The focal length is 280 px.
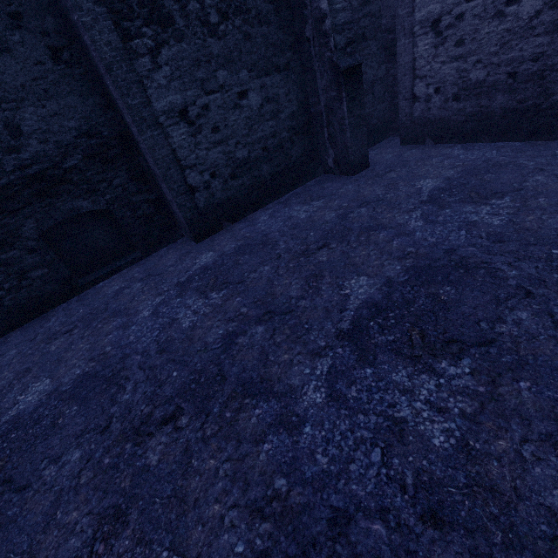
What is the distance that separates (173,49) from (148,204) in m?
2.96

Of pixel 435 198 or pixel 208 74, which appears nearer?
pixel 435 198

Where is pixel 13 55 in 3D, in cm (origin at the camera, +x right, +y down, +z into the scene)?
(-420, -354, 441)

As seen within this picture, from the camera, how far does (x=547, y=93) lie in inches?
205

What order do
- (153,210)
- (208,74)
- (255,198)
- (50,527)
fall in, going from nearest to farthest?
(50,527), (208,74), (153,210), (255,198)

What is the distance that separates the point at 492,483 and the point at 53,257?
7.22 metres

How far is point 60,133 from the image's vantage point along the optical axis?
199 inches

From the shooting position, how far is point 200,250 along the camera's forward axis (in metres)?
6.11

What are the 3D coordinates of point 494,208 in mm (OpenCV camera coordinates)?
(3281, -1067, 4242)

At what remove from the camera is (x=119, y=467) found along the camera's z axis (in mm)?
2643

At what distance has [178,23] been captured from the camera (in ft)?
16.1

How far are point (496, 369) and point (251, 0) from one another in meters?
7.32

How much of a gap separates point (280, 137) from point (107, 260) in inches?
198

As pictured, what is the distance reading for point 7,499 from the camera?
2.71m

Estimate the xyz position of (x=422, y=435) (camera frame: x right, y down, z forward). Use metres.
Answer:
(1.11, 1.21, 2.15)

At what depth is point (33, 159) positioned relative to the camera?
4.94m

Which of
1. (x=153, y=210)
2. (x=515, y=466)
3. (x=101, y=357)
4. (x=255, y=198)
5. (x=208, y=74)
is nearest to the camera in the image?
(x=515, y=466)

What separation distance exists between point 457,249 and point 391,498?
10.2 feet

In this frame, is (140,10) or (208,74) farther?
(208,74)

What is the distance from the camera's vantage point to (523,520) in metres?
1.66

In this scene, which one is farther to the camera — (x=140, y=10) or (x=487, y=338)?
(x=140, y=10)

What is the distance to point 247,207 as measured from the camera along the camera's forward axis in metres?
6.88

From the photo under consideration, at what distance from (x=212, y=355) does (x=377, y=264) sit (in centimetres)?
256
